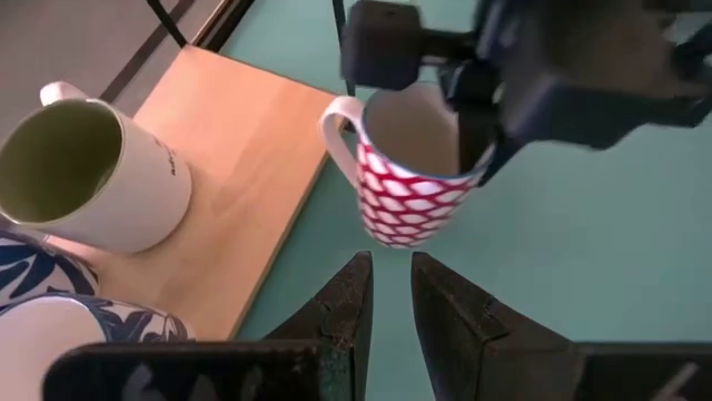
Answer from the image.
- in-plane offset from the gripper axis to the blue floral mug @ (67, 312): 16.4 centimetres left, 6.2 centimetres down
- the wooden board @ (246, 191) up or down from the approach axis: down
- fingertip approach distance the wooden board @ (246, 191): 20.5 centimetres
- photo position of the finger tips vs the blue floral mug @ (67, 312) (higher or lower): higher
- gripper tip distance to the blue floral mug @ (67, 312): 18.6 centimetres
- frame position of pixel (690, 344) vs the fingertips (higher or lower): lower
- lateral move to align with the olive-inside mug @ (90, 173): 23.3 centimetres left
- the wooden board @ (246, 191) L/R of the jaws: left
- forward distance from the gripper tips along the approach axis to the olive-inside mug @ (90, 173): 18.8 centimetres
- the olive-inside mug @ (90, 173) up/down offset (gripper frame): 2.1 centimetres down
